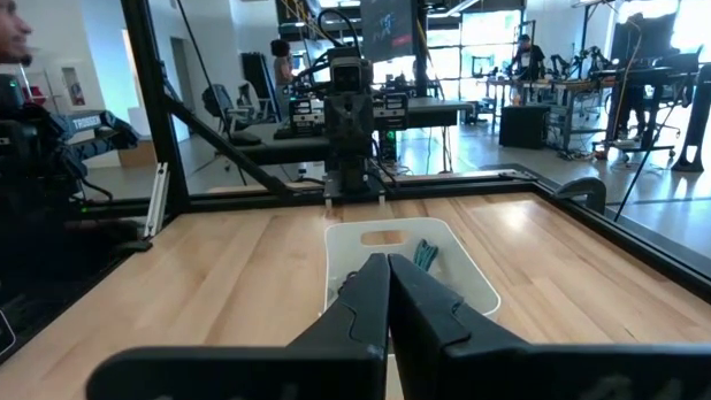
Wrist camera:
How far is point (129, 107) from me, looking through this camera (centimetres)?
The camera is 460.8 cm from point (129, 107).
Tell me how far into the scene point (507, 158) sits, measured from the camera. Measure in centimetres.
I'd say 420.7 cm.
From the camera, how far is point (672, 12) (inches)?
The depth is 138.4 in.
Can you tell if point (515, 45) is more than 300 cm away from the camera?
yes
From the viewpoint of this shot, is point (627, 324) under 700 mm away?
yes
